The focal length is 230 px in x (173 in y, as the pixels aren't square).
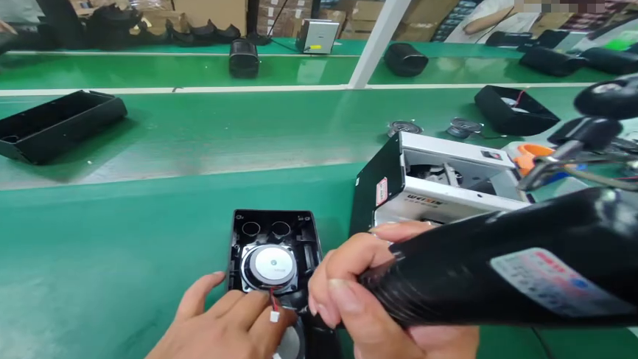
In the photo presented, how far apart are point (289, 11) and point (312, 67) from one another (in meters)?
2.47

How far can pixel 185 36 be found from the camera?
32.84 inches

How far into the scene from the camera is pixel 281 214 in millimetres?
308

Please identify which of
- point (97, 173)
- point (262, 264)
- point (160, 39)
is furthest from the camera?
point (160, 39)

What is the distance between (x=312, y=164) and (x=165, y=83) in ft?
3.11

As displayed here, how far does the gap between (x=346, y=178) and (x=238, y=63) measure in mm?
590

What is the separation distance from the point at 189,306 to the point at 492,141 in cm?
71.8

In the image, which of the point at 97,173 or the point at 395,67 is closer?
the point at 97,173

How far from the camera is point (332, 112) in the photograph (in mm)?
628

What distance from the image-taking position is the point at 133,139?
394mm

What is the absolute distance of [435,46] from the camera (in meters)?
1.57

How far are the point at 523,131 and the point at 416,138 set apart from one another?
58.4 centimetres

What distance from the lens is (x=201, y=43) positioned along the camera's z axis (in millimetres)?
832

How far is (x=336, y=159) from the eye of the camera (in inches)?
18.62

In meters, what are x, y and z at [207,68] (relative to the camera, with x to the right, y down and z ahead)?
(-0.490, -0.669, 0.910)

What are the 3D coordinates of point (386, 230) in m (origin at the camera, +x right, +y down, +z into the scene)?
(0.033, 0.035, 0.136)

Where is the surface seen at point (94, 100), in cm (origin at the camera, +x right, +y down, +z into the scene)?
(-45.0, -21.0, 36.1)

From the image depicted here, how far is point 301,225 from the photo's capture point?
308 mm

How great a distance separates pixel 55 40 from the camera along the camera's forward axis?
0.56 m

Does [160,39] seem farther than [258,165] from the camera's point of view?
Yes

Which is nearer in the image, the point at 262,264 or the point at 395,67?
the point at 262,264

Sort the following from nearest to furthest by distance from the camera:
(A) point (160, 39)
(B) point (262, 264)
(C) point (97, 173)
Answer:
(B) point (262, 264) < (C) point (97, 173) < (A) point (160, 39)

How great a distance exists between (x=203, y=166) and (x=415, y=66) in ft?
2.92
